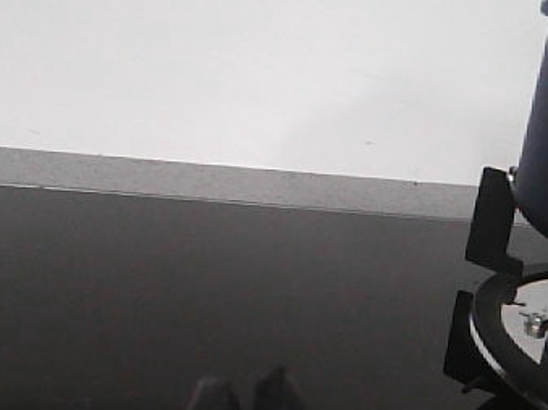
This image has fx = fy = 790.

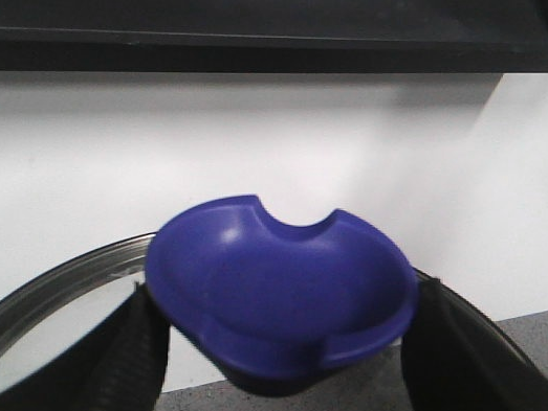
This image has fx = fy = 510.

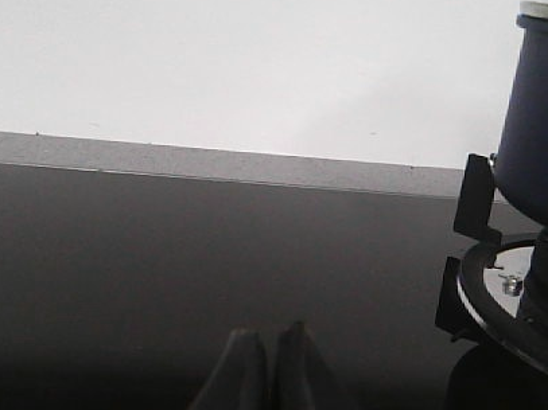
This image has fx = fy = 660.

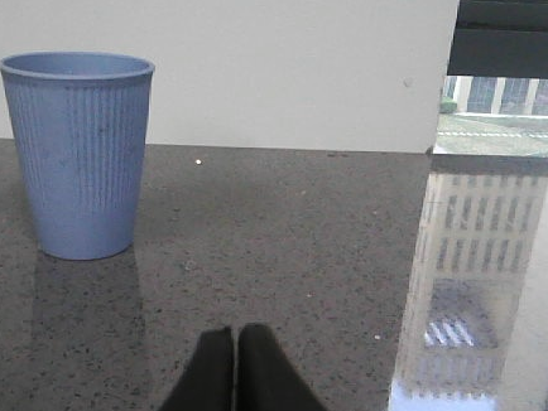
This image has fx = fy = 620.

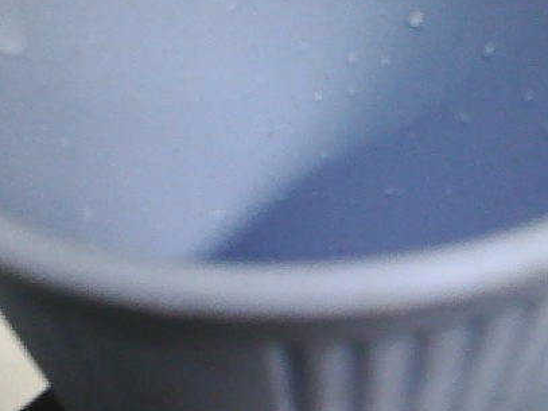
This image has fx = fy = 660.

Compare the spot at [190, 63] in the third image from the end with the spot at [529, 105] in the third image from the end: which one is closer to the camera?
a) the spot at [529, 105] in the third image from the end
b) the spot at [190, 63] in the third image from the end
a
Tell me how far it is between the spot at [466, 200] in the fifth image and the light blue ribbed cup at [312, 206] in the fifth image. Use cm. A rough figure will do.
3 cm
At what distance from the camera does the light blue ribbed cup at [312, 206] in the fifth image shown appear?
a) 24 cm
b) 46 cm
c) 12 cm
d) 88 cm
c
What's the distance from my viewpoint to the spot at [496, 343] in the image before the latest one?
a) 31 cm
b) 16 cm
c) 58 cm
a
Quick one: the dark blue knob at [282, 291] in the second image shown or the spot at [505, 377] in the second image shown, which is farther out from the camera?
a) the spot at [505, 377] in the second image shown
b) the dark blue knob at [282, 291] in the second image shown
b
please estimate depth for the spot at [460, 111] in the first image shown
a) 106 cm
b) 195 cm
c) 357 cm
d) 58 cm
d
